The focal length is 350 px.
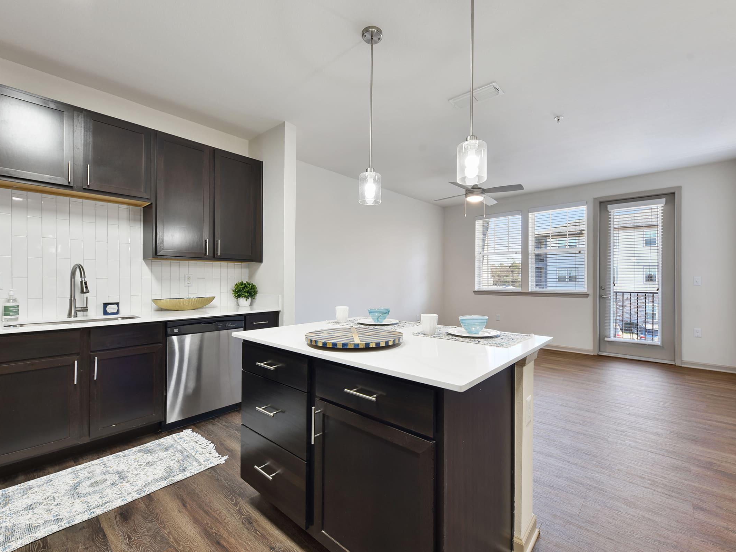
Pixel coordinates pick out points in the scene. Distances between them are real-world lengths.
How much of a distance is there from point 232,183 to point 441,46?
220cm

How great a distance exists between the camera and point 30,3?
6.33ft

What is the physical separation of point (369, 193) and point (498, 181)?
370 centimetres

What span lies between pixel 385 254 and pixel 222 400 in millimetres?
3378

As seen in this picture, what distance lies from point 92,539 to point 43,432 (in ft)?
3.32

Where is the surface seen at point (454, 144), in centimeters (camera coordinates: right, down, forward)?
(94, -142, 372)

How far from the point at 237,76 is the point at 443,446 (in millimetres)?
2790

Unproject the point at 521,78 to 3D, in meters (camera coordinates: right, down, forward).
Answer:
(1.13, -1.45, 2.50)

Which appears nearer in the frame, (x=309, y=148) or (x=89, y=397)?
(x=89, y=397)

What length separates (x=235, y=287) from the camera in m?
3.49

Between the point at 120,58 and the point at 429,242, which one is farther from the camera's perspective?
the point at 429,242

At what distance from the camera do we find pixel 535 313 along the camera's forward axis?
5742mm

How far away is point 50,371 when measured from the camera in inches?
88.6

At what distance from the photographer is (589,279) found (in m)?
5.22

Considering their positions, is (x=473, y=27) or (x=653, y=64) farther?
(x=653, y=64)

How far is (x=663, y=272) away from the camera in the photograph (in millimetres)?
4657

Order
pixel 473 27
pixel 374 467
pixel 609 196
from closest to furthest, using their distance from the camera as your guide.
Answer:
1. pixel 374 467
2. pixel 473 27
3. pixel 609 196

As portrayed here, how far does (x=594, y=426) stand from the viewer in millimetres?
2701

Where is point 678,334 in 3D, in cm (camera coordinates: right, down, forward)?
(415, 79, 449)

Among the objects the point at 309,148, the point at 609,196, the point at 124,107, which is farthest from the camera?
the point at 609,196

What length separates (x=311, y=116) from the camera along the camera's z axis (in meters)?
3.21

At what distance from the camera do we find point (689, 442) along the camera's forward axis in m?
2.41

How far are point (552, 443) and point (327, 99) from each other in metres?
3.19
